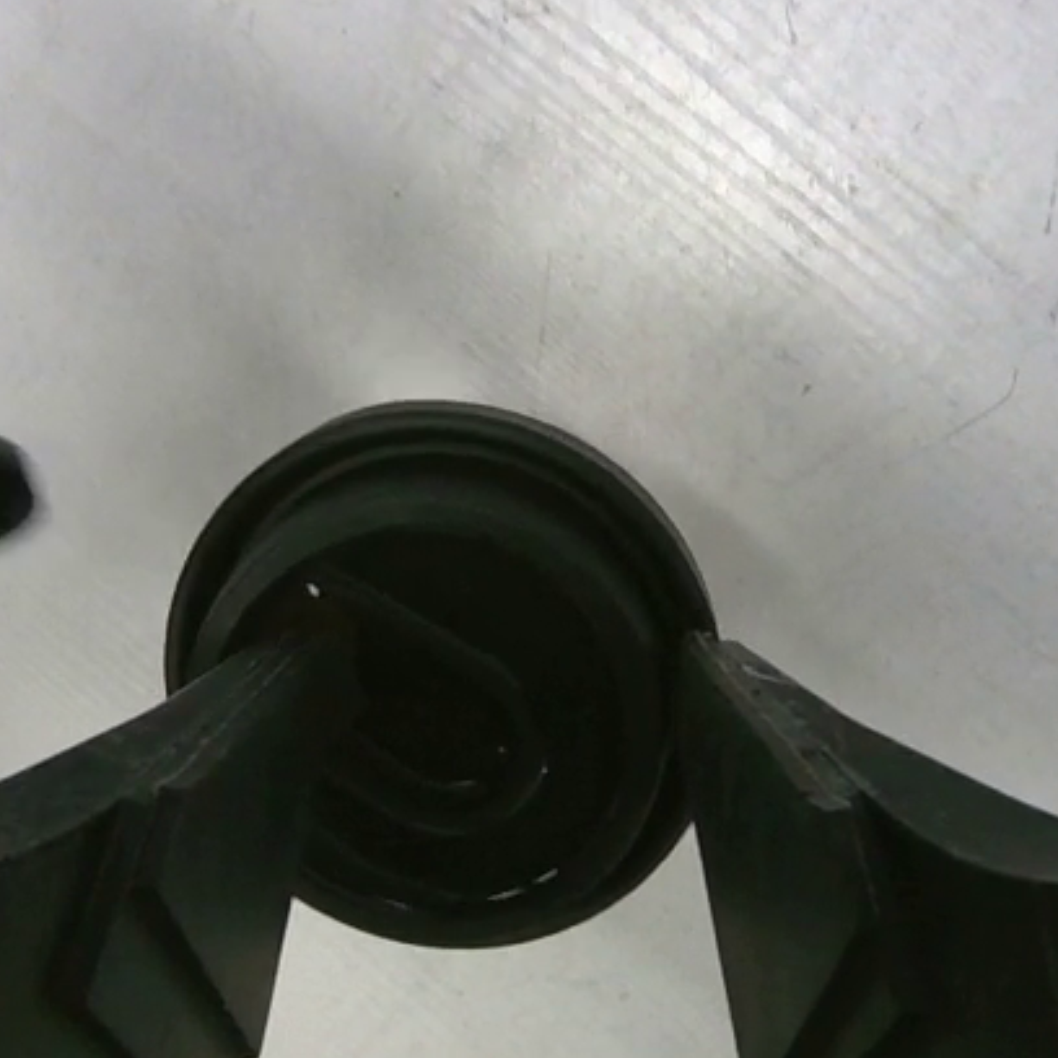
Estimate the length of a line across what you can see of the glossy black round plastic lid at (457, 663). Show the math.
Physical size ≈ 8.6 cm
Edges: (313, 433), (607, 903)
Apparent size = √((607 − 313)² + (903 − 433)²) = 554 px
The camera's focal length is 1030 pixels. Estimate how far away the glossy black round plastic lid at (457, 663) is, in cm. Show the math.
Depth = focal length × physical size ÷ apparent size = 1030 × 8.6 ÷ 554 = 16.0 cm
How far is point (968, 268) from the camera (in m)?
0.216
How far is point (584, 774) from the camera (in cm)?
15.1
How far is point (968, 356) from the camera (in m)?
0.218
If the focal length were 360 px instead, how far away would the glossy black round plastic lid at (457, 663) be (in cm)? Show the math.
Depth = focal length × physical size ÷ apparent size = 360 × 8.6 ÷ 554 = 5.6 cm
